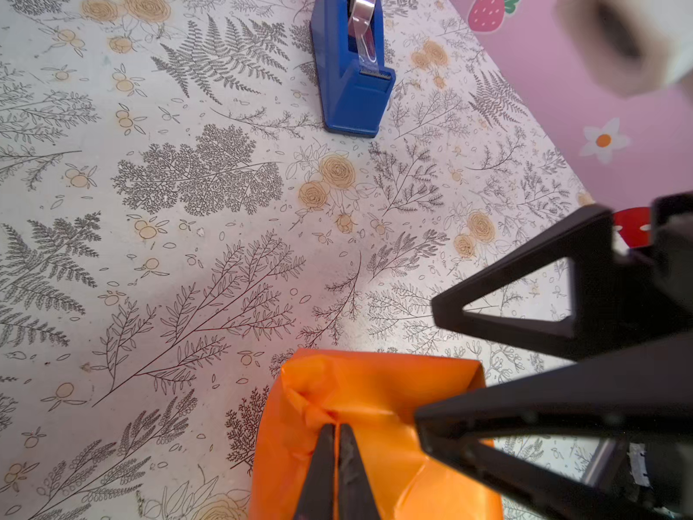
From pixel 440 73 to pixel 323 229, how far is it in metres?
0.303

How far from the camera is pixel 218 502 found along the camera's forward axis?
0.176m

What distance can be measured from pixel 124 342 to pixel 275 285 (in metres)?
0.105

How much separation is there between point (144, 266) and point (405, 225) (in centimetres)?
23.1

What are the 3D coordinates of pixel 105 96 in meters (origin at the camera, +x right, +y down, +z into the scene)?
(-0.198, -0.125, 0.237)

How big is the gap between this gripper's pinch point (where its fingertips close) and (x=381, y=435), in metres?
0.018

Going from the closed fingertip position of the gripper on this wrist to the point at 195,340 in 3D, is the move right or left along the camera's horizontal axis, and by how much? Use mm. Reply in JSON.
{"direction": "left", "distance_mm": 104}

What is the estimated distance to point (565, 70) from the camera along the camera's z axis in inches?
17.89

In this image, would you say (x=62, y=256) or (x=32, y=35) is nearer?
(x=62, y=256)

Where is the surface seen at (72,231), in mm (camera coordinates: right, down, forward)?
(-190, -19, 197)

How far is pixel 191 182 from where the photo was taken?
23.8cm

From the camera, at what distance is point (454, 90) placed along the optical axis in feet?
1.359

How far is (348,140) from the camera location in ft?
1.029

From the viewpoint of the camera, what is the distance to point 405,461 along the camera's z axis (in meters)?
0.102

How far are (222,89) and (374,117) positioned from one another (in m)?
0.148

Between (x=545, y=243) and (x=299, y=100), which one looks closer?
(x=545, y=243)

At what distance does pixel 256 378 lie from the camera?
0.207 m

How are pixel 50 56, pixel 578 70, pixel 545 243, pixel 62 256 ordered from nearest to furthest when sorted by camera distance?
pixel 545 243 < pixel 62 256 < pixel 50 56 < pixel 578 70

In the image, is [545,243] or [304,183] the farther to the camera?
[304,183]

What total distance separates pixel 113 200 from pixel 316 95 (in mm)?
216

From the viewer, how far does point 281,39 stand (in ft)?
1.081

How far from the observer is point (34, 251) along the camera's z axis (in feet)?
0.609

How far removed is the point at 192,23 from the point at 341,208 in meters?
0.229

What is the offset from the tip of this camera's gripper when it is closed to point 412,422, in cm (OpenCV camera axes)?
(2.6, 0.1, 1.1)

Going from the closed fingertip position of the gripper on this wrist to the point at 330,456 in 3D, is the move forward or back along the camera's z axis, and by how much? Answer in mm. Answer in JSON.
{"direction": "back", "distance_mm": 18}

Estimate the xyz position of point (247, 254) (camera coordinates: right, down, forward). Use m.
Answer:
(-0.081, -0.004, 0.235)

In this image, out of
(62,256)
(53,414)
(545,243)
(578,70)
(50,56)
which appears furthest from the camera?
(578,70)
